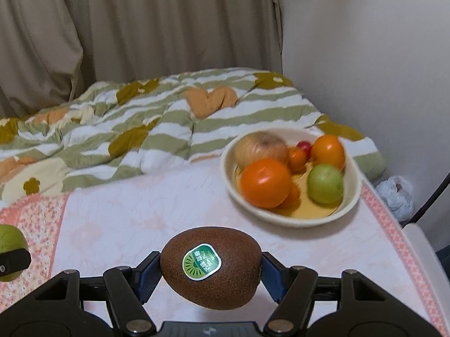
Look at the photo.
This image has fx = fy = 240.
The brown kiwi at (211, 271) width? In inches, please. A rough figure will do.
2 inches

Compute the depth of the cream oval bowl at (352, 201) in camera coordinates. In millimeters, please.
262 millimeters

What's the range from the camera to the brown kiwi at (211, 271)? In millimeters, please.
115 millimeters

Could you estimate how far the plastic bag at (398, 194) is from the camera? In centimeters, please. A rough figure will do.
61 centimeters

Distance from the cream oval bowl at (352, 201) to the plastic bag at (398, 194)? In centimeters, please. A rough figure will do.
56 centimeters

